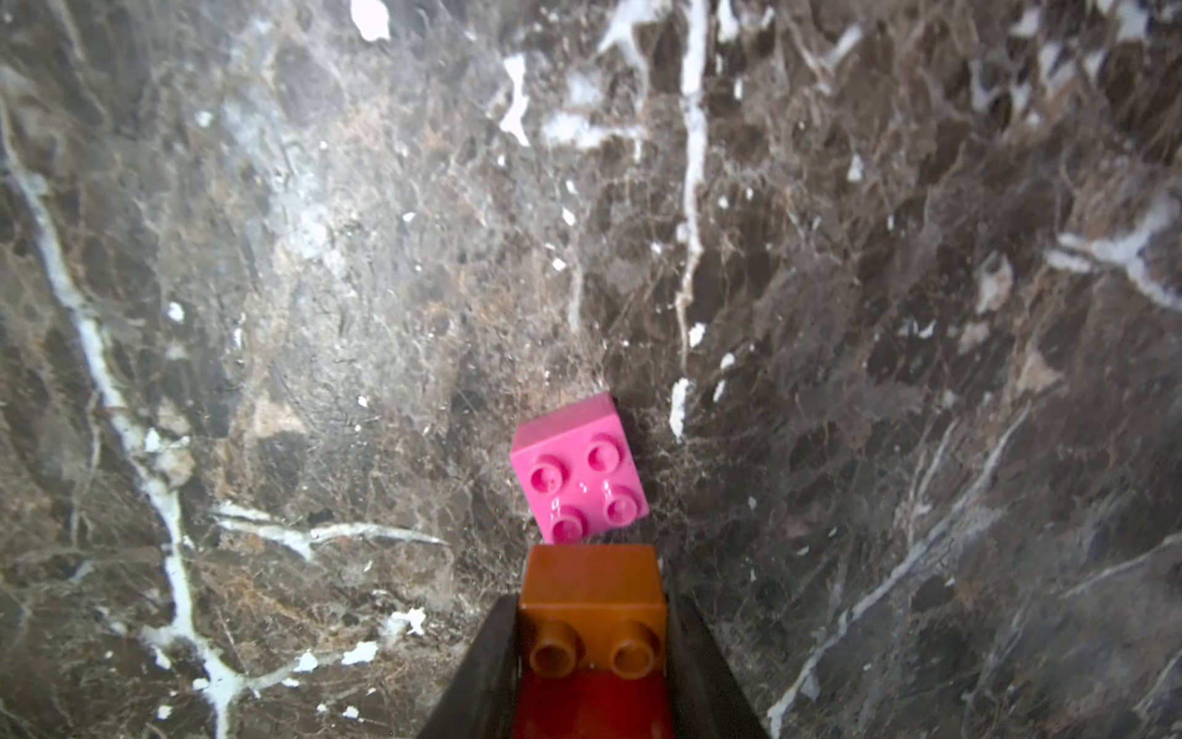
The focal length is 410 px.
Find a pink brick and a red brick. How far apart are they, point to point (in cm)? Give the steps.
Pink brick: at (578, 476), depth ≈ 11.6 cm
Red brick: at (592, 709), depth ≈ 8.3 cm
Gap across the image ≈ 3.6 cm
Depth gap = 11.6 − 8.3 = 3.3 cm
Straight-line distance = √(gap across the image² + depth gap²) = √(3.6² + 3.3²) = 4.9 cm
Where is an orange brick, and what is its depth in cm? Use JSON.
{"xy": [592, 598], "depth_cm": 8.7}
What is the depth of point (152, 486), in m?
0.130
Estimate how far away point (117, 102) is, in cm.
10.1
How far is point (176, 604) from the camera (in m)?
0.142
